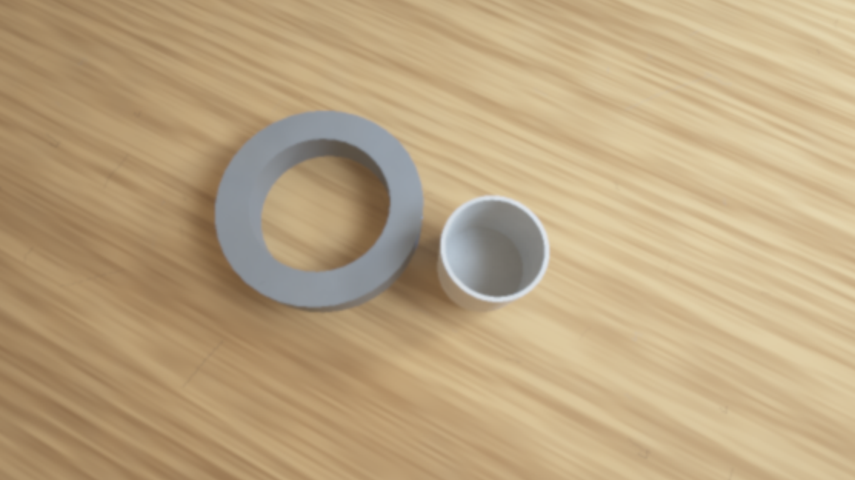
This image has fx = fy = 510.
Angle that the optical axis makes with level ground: 75 degrees
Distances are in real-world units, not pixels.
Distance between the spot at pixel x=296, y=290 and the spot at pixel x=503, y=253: 115 millimeters
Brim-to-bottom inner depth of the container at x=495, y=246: 45 millimeters
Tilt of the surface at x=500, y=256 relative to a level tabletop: 0 degrees
